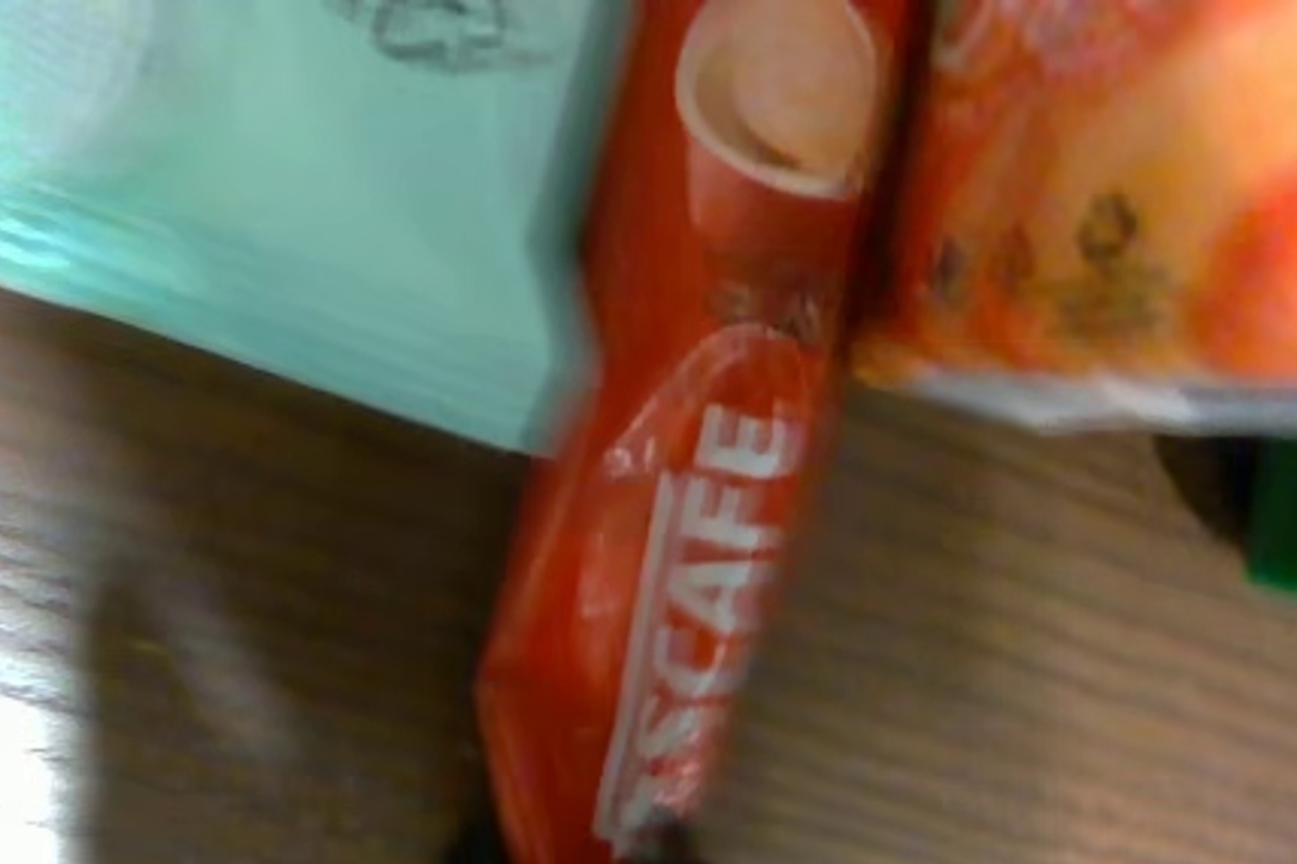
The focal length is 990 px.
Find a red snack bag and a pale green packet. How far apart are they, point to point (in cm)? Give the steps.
Red snack bag: at (731, 195), depth ≈ 7.7 cm
Pale green packet: at (268, 177), depth ≈ 7.3 cm
Offset in the image plane ≈ 3.5 cm
Depth offset = 7.7 - 7.3 = 0.4 cm
Straight-line distance = √(offset in the image plane² + depth offset²) = √(3.5² + 0.4²) = 3.5 cm
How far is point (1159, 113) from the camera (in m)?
0.063
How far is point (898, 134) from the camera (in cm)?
8.8
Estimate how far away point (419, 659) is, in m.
0.096
